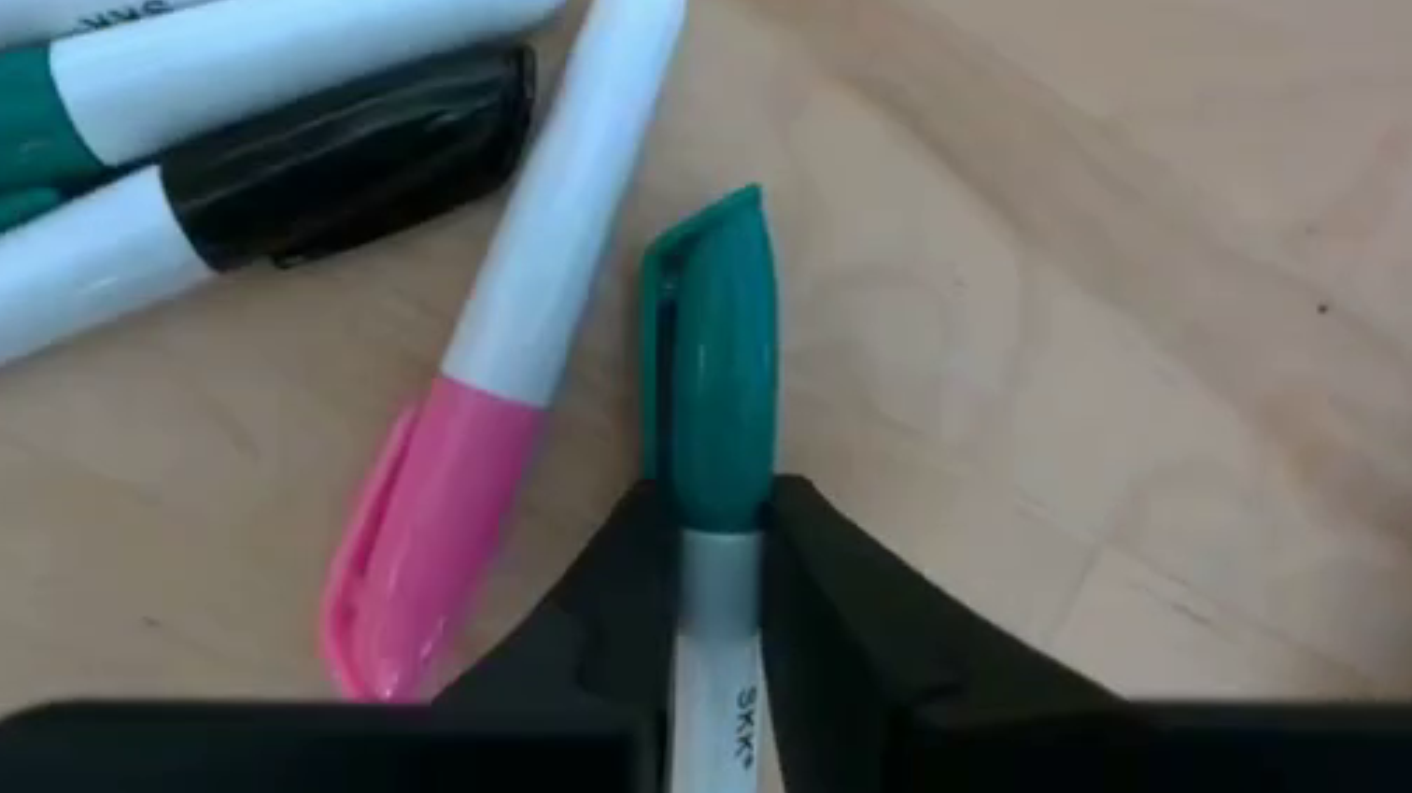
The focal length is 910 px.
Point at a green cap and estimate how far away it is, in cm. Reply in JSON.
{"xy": [707, 261], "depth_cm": 8.9}
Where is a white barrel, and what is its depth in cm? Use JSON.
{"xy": [96, 259], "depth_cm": 8.0}
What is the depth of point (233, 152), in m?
0.08
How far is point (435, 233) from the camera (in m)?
0.09
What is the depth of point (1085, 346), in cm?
10.5
